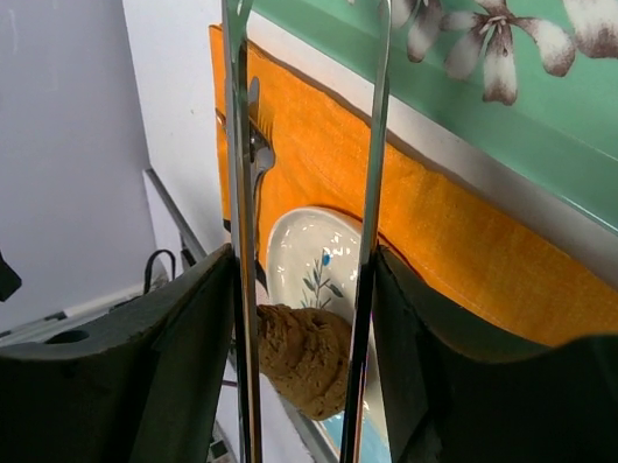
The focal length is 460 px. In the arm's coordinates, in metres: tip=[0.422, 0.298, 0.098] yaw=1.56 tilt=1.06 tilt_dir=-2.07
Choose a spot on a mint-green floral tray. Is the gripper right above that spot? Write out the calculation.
Mint-green floral tray: at (546, 42)
Where the gripper would land: (457, 201)
Offset right in the image ≈ 0.022 m
Offset up in the image ≈ 0.063 m
Image right, in the arm's axes = (cos(yaw), sin(yaw)) = (cos(1.56), sin(1.56)) = (0.011, 1.000)
Image up, in the arm's axes = (-sin(yaw), cos(yaw)) = (-1.000, 0.011)
Move = offset right × image right + offset up × image up = 0.022 × (0.011, 1.000) + 0.063 × (-1.000, 0.011) = (-0.063, 0.023) m
Target = tip + move = (0.422, 0.298) + (-0.063, 0.023) = (0.359, 0.321) m
Distance to move = √((-0.063)² + 0.023²) = 0.067 m
Lined up (within 0.02 m)? 0.067 ≥ 0.02, so no
